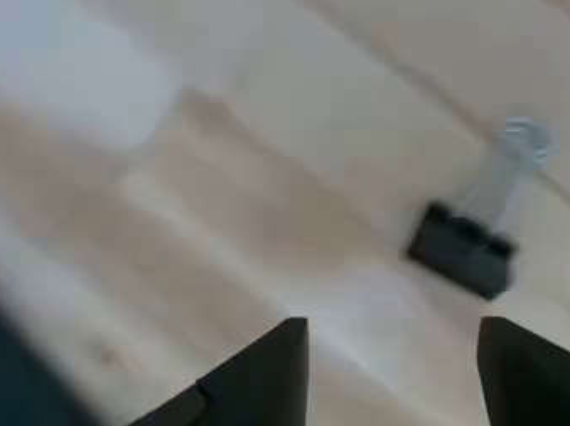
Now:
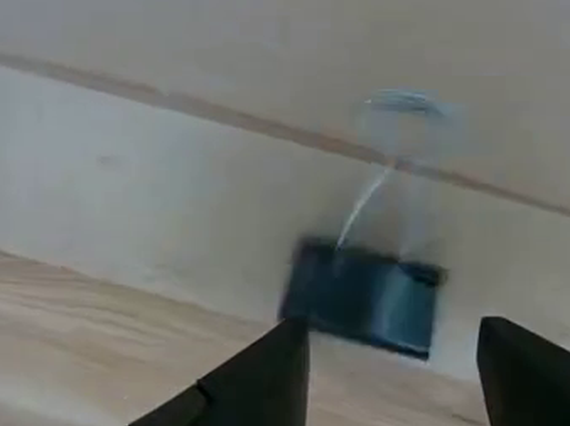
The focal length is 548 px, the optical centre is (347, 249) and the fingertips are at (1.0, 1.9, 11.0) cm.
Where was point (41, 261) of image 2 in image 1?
[255, 136]
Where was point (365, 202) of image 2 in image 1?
[484, 184]
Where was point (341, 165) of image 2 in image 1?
[479, 155]
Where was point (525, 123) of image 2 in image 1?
out of view
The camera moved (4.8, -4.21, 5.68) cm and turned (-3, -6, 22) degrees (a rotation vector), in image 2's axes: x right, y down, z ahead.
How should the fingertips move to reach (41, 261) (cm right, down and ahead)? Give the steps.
In image 1: (255, 136)
Lens distortion: small
Without the rotation = (255, 136) rotated by (3, 6, -22) degrees = (271, 140)
Disparity in x = 271 - 41 = 230 px
Pixels from centre = 271 - 347 = -76 px
Depth = (focal length · move right - pixels from centre · move ahead) / disparity = (548 · 4.8 - (-76) · 5.68) / 230 = (2630.4 - (-431.68)) / 230 = 3062.08 / 230 = 13.3 cm
Right of the camera = (x - centre x) · depth / focal length = (41 - 347) · 13.3 / 548 = -7.4 cm
Down from the camera = (y - centre y) · depth / focal length = (261 - 249) · 13.3 / 548 = 0.3 cm
Offset = (right, down, depth) - fingertips = (-7.4, 0.3, 13.3) - (1.0, 1.9, 11.0) = (-8.4, -1.6, 2.3) cm
Between the fingers? no
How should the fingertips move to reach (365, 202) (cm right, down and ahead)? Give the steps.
In image 1: (484, 184)
Lens distortion: small
Without the rotation = (484, 184) rotated by (3, 6, -22) degrees = (505, 93)
Disparity in x = 505 - 365 = 140 px
Pixels from centre = 505 - 347 = 158 px
Depth = (focal length · move right - pixels from centre · move ahead) / disparity = (548 · 4.8 - 158 · 5.68) / 140 = (2630.4 - 897.44) / 140 = 1732.96 / 140 = 12.4 cm
Right of the camera = (x - centre x) · depth / focal length = (365 - 347) · 12.4 / 548 = 0.4 cm
Down from the camera = (y - centre y) · depth / focal length = (202 - 249) · 12.4 / 548 = -1.1 cm
Offset = (right, down, depth) - fingertips = (0.4, -1.1, 12.4) - (1.0, 1.9, 11.0) = (-0.6, -3.0, 1.4) cm
Between the fingers? no
